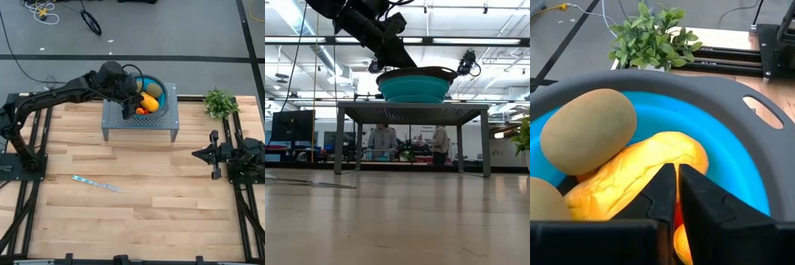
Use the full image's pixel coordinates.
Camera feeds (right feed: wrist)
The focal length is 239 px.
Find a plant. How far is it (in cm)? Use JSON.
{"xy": [653, 37], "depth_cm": 41.9}
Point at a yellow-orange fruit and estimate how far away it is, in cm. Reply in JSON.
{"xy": [638, 173], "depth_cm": 16.1}
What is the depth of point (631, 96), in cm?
19.4
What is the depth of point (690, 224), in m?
0.09
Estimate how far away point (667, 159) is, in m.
0.16
